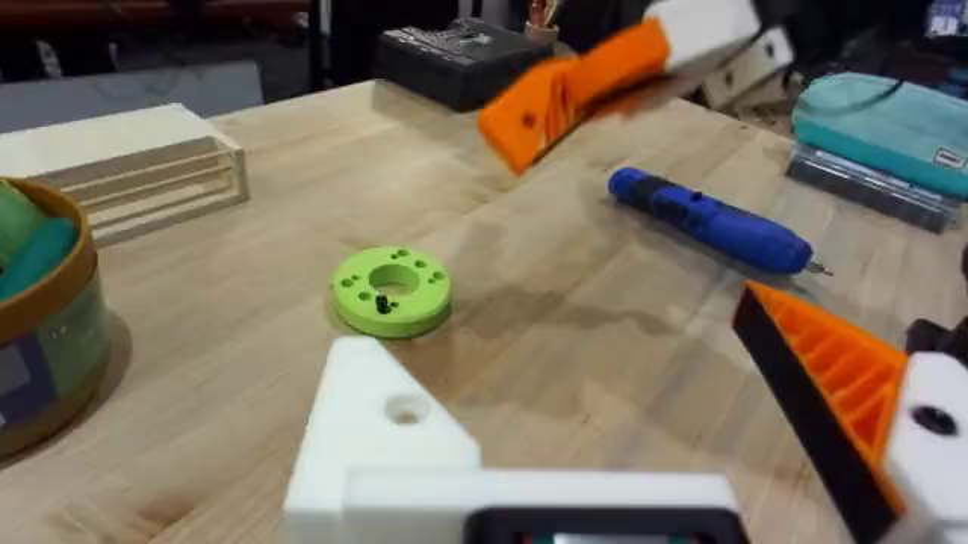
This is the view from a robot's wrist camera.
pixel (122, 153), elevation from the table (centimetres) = 5.2
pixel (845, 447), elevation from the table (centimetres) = 21.1
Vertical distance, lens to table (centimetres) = 28.2
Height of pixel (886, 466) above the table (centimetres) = 21.8
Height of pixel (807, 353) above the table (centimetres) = 21.3
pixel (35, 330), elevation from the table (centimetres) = 7.8
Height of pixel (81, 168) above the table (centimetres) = 4.9
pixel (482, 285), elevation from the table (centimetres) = 0.0
